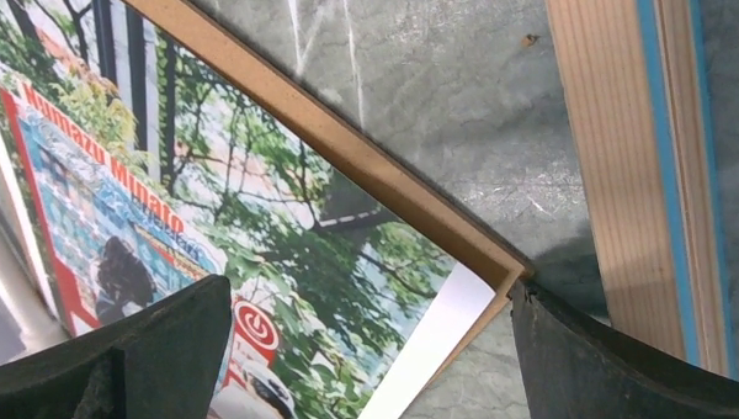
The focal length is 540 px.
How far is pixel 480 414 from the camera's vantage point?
0.19 m

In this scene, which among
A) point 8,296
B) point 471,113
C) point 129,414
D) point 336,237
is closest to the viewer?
point 129,414

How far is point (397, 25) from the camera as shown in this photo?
0.439 feet

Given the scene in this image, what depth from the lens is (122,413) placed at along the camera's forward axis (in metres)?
0.09

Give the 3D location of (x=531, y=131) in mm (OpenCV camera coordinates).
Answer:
(38, -18, 125)

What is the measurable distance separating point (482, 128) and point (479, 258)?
39mm

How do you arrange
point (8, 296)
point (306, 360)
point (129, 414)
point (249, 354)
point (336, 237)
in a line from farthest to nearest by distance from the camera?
point (8, 296) → point (249, 354) → point (306, 360) → point (336, 237) → point (129, 414)

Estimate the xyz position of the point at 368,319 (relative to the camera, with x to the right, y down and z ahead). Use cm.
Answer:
(0.0, 4.1, 19.9)

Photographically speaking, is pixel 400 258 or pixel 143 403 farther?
pixel 400 258

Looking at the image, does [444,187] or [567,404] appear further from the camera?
[444,187]

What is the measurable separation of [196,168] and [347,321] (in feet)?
0.28

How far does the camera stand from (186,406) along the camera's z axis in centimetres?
11.7

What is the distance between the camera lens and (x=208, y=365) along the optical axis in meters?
0.13

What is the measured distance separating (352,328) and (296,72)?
9.9 centimetres

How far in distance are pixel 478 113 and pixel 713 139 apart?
0.169 ft

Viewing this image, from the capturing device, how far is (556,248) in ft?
0.45

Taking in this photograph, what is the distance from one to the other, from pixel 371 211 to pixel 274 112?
4.5cm

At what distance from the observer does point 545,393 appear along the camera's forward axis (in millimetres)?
115

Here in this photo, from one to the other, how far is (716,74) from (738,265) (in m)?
0.04

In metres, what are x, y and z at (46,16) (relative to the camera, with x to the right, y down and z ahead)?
(-0.136, -0.081, 0.230)

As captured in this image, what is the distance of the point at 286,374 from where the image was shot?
0.26m

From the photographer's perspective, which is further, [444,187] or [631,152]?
[444,187]

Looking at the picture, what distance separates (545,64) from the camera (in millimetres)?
116
